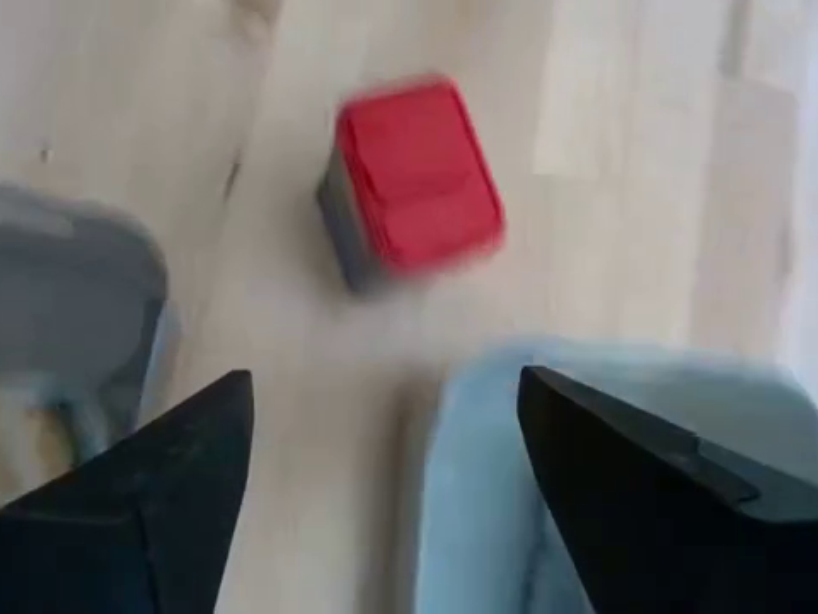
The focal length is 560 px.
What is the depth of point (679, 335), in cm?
27.8
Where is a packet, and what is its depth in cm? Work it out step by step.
Position in the image: (414, 179)
Opposite edges: (371, 90), (434, 272)
Size in the image = √((434 − 371)² + (272 − 90)²) = 193 px
Physical size ≈ 6.0 cm
Distance from the camera = focal length × physical size ÷ size in the image = 560 × 6.0 ÷ 193 = 17.4 cm
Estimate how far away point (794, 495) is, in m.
0.060
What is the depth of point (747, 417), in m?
0.193
